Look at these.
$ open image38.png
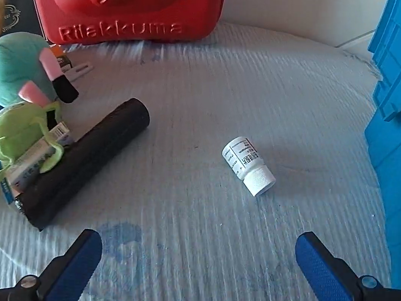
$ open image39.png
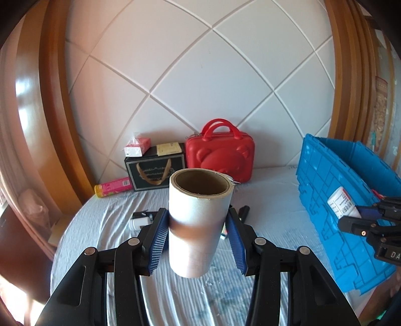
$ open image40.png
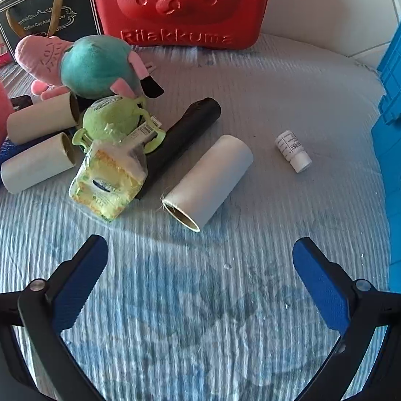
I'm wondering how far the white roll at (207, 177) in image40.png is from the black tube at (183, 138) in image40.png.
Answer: 6.5 centimeters
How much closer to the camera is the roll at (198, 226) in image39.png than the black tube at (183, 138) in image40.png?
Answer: 15.7 centimeters
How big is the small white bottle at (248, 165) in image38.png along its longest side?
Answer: 5.3 centimeters
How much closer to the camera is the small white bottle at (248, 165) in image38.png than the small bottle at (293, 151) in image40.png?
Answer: 6.1 centimeters
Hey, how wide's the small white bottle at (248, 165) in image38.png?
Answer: 2.7 centimeters
